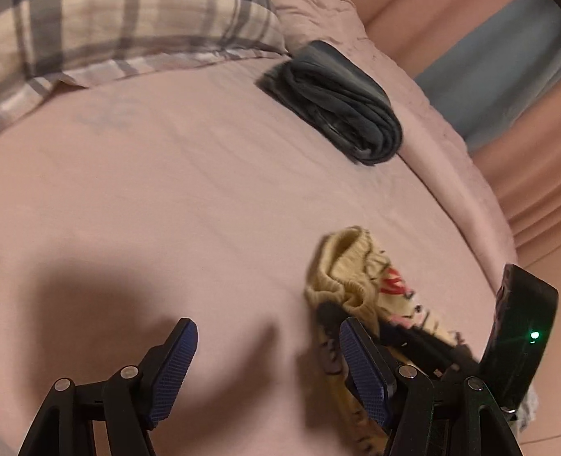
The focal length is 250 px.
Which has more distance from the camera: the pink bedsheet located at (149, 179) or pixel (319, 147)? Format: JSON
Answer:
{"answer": "pixel (319, 147)"}
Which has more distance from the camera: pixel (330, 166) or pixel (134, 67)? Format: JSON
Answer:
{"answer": "pixel (330, 166)"}
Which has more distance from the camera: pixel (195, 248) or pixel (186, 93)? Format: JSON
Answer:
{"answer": "pixel (186, 93)"}
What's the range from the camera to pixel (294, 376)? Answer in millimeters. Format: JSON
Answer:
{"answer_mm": 148}
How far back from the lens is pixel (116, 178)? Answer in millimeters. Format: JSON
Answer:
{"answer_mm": 142}
